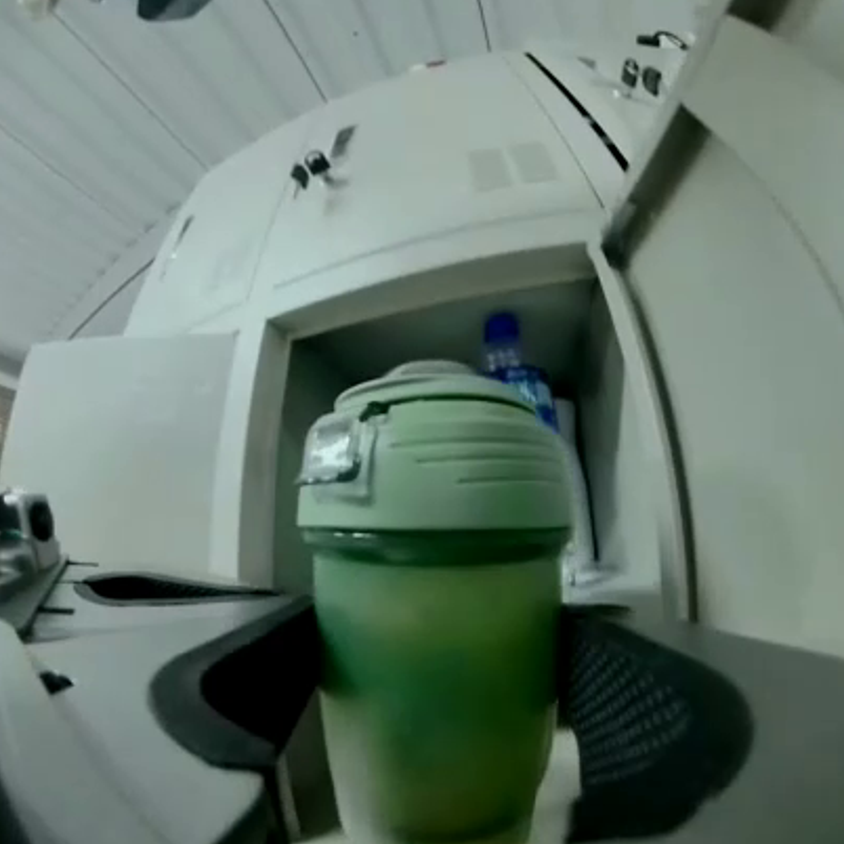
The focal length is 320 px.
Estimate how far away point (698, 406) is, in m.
0.12
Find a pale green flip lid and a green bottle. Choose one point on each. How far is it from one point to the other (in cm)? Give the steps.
Pale green flip lid: pixel (418, 450), depth ≈ 6.4 cm
Green bottle: pixel (437, 486), depth ≈ 6.3 cm
Difference in the image plane ≈ 0.8 cm
Depth difference = 6.4 - 6.3 = 0.1 cm
Distance = √(difference in the image plane² + depth difference²) = √(0.8² + 0.1²) = 0.8 cm
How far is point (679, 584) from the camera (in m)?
0.12
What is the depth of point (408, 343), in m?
0.32
